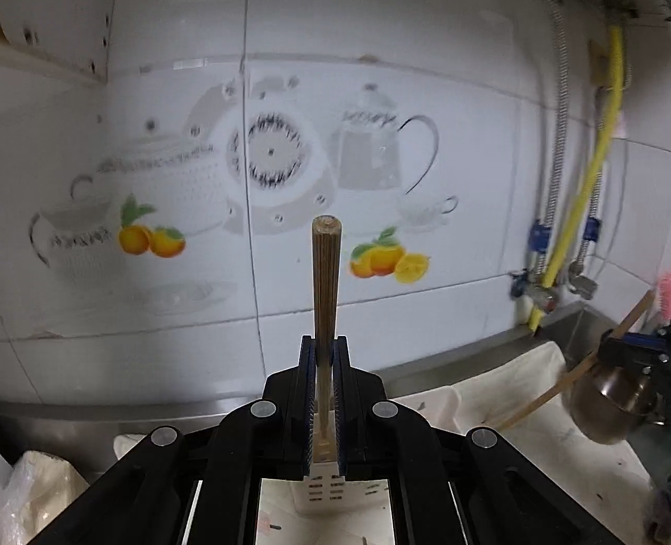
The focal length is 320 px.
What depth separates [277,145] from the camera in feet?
0.856

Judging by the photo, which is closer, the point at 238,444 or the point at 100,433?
the point at 238,444

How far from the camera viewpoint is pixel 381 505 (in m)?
0.316

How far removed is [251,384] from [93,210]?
10.15 inches

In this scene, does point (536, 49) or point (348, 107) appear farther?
point (536, 49)

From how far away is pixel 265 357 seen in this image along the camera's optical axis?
34.7 centimetres

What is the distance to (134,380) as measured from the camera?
30.4cm

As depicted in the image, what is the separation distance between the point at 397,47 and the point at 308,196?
6.93 inches

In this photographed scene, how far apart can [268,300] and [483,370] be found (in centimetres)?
35.8

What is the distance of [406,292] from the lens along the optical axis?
1.226ft

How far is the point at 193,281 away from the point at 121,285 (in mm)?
75

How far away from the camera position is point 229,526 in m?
0.043

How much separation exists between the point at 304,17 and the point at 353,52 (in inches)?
2.23

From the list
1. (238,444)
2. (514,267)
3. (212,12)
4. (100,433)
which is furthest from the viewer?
(514,267)

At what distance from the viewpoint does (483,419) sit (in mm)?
439

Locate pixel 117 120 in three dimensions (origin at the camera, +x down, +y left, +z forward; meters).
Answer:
(-0.128, 0.184, 0.202)

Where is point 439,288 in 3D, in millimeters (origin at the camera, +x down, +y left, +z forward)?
(20, -131, 390)

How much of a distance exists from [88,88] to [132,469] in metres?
0.290

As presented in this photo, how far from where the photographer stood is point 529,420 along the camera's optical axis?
16.71 inches

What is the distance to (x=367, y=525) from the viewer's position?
0.969 feet

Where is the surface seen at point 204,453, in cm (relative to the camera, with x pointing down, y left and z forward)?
(4.6, 3.3, 6.7)

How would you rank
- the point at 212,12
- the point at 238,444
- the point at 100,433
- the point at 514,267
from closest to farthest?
1. the point at 238,444
2. the point at 212,12
3. the point at 100,433
4. the point at 514,267

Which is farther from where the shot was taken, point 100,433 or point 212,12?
point 100,433
